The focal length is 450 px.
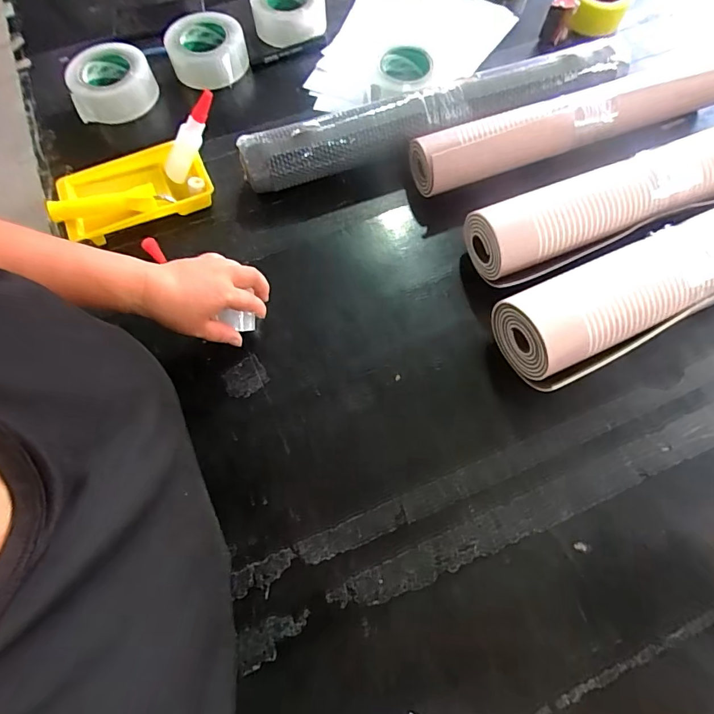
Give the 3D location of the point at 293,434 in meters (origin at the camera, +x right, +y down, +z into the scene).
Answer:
(-0.076, 0.092, 0.533)

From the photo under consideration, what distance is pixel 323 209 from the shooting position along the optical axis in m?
0.674

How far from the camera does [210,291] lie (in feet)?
1.603

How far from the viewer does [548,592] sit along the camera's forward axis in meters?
0.455

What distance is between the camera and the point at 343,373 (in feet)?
1.828

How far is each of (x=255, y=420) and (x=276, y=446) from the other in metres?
0.042

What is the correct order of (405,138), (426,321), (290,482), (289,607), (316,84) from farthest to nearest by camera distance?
(316,84)
(405,138)
(426,321)
(290,482)
(289,607)

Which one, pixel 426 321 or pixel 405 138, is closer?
pixel 426 321

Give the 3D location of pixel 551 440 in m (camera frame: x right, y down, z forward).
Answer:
(0.228, 0.098, 0.524)

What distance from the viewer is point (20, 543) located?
0.614ft

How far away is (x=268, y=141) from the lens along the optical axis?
2.039 ft

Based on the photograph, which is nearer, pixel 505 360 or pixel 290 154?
pixel 505 360

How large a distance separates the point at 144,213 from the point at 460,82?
503mm

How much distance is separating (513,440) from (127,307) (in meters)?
0.451

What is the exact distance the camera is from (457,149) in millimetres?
602

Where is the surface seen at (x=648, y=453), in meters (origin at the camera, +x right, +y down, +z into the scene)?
(0.337, 0.112, 0.519)

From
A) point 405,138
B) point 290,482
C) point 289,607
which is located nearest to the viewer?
point 289,607

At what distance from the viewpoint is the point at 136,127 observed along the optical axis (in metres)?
0.803

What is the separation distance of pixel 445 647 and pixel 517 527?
0.464ft

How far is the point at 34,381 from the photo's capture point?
236mm

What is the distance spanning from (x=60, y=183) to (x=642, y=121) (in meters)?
0.879

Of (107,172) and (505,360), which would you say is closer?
(505,360)

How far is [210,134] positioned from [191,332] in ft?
1.377
